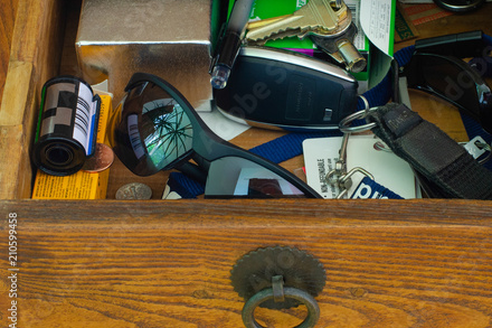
Query: The black key fob — how wide is it in reality? Roughly is fine.
Result: 39 mm.
Query: Work out how far the black sunglasses at x=188, y=140 is from the camera's viewpoint. Roughly is fine.
Result: 511 mm.
